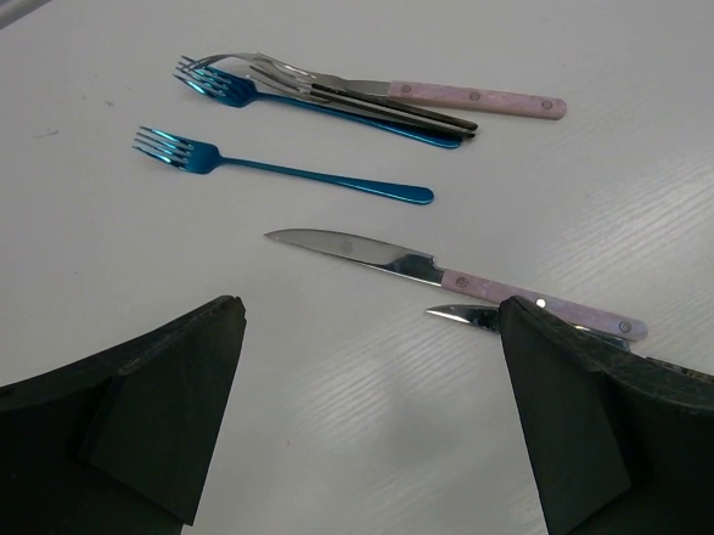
Operator: Is 'go left' good advice for getting the gripper to the blue fork at (x=230, y=90), judging by the camera view?
Robot: yes
Operator: Imagine wiping the image blank with a sideways stroke beginning at the right border. Does the blue fork at (x=230, y=90) vanish ahead of the centre point?
Robot: no
